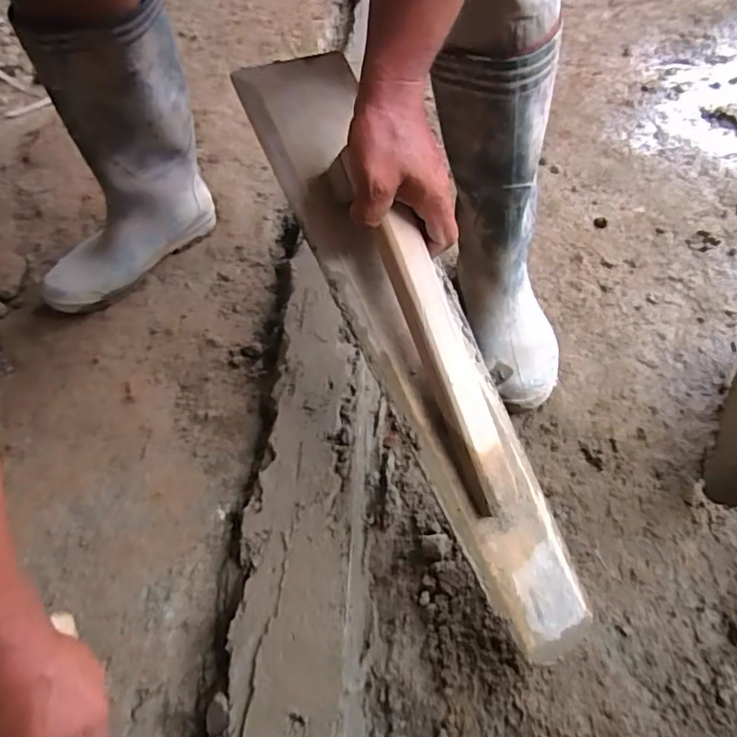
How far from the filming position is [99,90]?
591 millimetres

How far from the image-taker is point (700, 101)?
3.209 feet

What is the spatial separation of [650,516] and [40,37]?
78.9cm

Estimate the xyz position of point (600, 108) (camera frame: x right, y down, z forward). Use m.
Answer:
(0.426, -0.477, 0.994)

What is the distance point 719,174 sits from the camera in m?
0.865

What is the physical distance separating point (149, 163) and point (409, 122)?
45.8cm

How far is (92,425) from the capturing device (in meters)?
0.656

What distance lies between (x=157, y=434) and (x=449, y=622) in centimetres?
39.8

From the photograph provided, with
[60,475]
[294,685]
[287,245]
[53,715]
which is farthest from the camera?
[287,245]

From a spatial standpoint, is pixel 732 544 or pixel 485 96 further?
pixel 732 544

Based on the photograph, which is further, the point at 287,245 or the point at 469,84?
the point at 287,245

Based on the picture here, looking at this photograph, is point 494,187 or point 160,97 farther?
point 160,97

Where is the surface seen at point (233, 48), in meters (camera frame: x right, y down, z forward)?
(-0.303, -0.717, 1.214)

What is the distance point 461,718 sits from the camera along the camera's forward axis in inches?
19.45

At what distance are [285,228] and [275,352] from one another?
24.2 centimetres

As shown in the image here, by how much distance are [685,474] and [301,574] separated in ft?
1.386

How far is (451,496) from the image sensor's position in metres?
0.471

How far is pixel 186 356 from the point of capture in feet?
2.374

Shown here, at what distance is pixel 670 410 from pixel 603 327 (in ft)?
0.442

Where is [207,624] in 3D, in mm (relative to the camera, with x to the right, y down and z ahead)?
(-165, 262, 554)

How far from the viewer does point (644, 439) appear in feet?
1.988

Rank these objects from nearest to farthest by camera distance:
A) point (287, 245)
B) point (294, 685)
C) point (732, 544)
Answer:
1. point (294, 685)
2. point (732, 544)
3. point (287, 245)

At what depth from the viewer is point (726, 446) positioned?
0.573m
